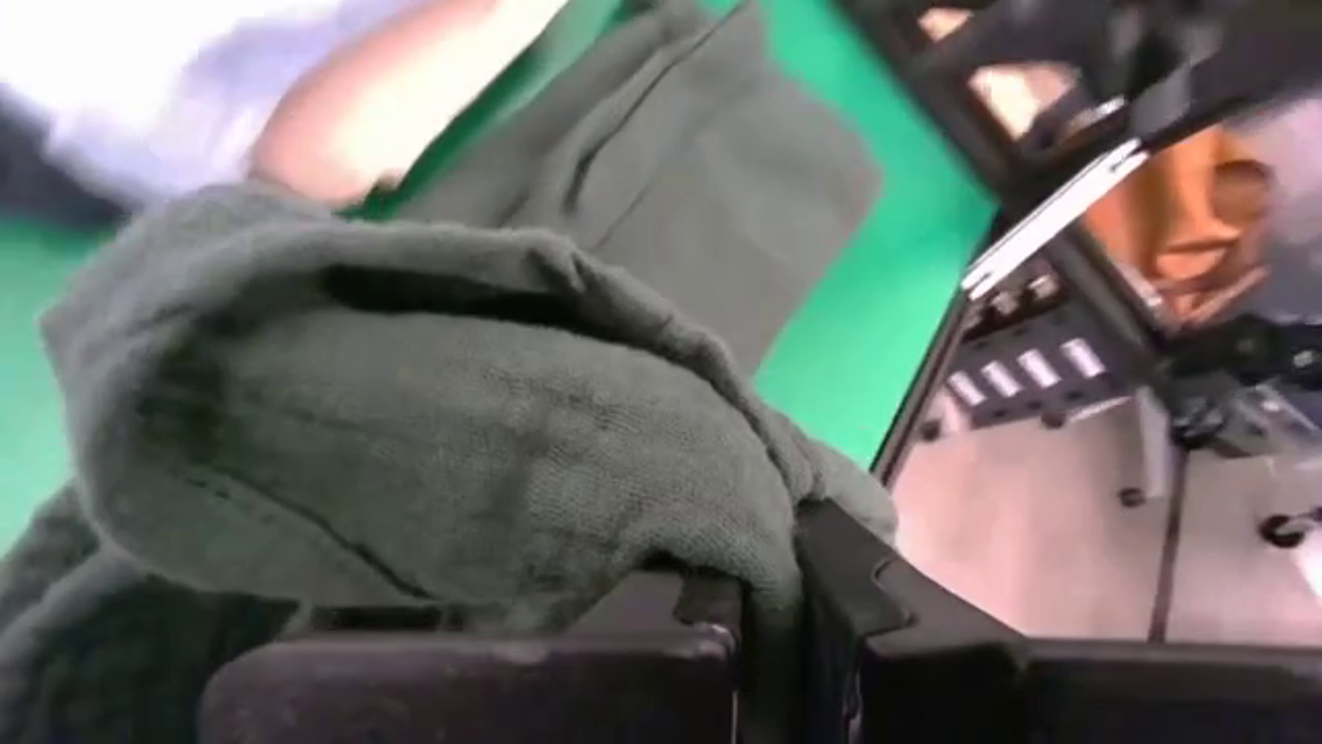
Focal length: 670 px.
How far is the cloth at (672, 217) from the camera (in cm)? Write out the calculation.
Actual size ~ 19.9 cm
Edge pixels: (554, 83), (775, 334)
Size in the image = sqrt((775 - 554)**2 + (334 - 83)**2) = 334 px
Distance from the camera = focal length * actual size / size in the image = 670 * 19.9 / 334 = 39.9 cm
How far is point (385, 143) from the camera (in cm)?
28.2
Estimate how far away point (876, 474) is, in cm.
44.1
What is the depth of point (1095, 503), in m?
2.017
